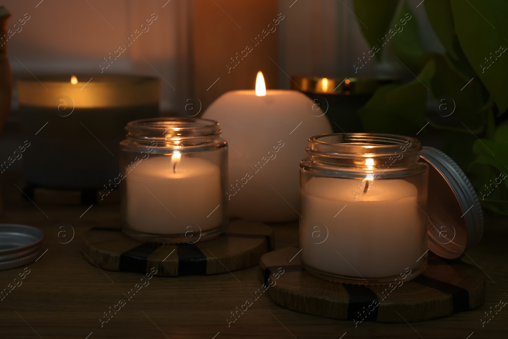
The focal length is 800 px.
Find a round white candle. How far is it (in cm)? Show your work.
Pixel: (265, 148)
Edge pixels: (261, 75), (263, 220)
Apparent size = sqrt((263 - 261)^2 + (220 - 75)^2) = 145 px
Physical size: about 9.0 cm
Depth = focal length * physical size / apparent size = 800 * 9.0 / 145 = 49.7 cm
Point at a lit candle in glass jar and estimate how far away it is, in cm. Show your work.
Pixel: (363, 208)
Edge pixels: (359, 133), (365, 282)
Apparent size = sqrt((365 - 359)^2 + (282 - 133)^2) = 149 px
Physical size: about 7.2 cm
Depth = focal length * physical size / apparent size = 800 * 7.2 / 149 = 38.7 cm
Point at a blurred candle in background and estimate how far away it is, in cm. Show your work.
Pixel: (80, 125)
Edge pixels: (23, 165), (151, 77)
Apparent size = sqrt((151 - 23)^2 + (165 - 77)^2) = 155 px
Physical size: about 10.6 cm
Depth = focal length * physical size / apparent size = 800 * 10.6 / 155 = 54.7 cm
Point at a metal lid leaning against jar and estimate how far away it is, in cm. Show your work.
Pixel: (451, 207)
Edge pixels: (439, 150), (461, 257)
Apparent size = sqrt((461 - 439)^2 + (257 - 150)^2) = 109 px
Physical size: about 5.7 cm
Depth = focal length * physical size / apparent size = 800 * 5.7 / 109 = 41.8 cm
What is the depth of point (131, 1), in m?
0.66
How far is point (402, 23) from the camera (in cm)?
58.5
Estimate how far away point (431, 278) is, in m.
0.39
